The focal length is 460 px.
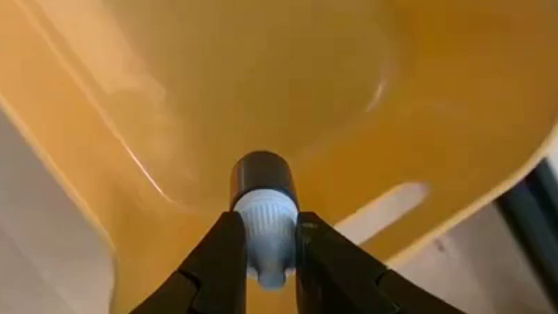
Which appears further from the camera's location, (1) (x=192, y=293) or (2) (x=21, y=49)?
(2) (x=21, y=49)

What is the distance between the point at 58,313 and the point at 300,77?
14.6cm

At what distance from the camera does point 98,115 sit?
0.577ft

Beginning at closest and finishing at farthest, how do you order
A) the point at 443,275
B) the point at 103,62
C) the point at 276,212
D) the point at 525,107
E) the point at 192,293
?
the point at 192,293 < the point at 276,212 < the point at 525,107 < the point at 103,62 < the point at 443,275

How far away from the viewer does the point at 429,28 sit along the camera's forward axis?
17.6 centimetres

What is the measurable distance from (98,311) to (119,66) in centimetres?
10.7

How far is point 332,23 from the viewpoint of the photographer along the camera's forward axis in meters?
0.184

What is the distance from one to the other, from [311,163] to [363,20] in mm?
61

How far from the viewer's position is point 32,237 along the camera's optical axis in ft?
0.598

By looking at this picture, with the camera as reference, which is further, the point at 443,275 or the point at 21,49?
the point at 443,275

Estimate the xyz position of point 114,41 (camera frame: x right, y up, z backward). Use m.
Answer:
(-0.065, 0.046, -0.172)

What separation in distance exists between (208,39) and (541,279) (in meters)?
0.188

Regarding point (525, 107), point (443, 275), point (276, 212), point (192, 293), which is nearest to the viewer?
point (192, 293)

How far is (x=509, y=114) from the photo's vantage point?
0.157 m

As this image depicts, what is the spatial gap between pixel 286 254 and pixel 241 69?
0.099 metres

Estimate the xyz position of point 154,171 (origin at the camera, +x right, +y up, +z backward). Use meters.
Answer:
(-0.052, -0.006, -0.185)

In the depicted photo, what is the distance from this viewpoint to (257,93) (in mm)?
185

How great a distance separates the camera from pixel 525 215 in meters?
0.209

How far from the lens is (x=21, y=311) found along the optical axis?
187mm

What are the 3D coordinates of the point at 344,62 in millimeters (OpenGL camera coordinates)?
(26, 38, -188)

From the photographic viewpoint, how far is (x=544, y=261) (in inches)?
8.50

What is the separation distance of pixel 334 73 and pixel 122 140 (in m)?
0.091

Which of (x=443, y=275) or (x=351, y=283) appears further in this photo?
(x=443, y=275)
